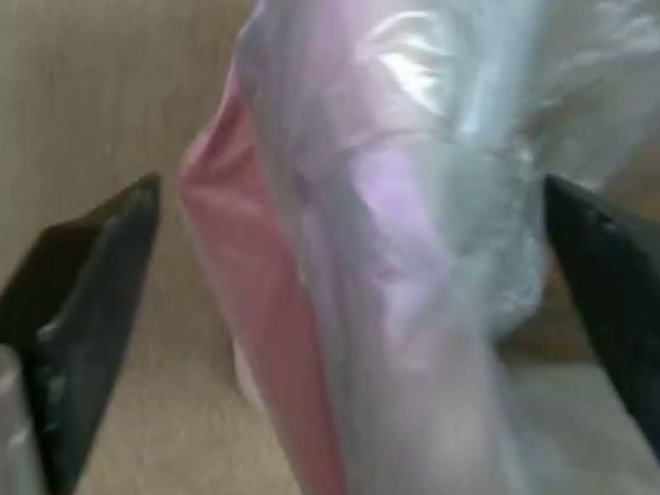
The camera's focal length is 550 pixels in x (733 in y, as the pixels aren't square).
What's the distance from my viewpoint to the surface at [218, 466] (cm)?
33.9
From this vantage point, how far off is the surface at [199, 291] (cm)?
34.7
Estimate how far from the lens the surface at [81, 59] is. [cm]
34.2
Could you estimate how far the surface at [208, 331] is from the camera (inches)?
13.6
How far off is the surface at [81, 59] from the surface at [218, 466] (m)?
0.210
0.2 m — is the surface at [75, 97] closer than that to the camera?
no
